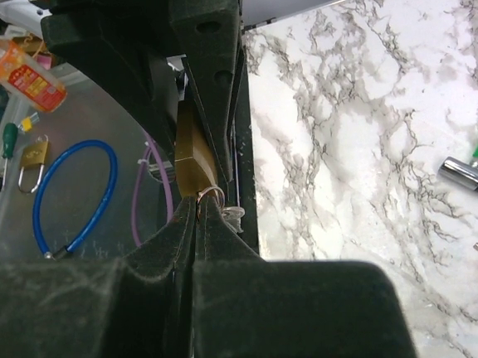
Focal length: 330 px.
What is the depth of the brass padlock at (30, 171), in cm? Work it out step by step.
True size ≈ 10.9 cm
Edges: (25, 193), (38, 141)
Apparent size = sqrt((38 - 25)^2 + (193 - 141)^2) = 54 px
Depth = focal length * true size / apparent size = 330 * 10.9 / 54 = 66.6 cm
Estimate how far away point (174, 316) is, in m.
0.055
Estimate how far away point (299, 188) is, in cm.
43.6
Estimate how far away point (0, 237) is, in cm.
61.0
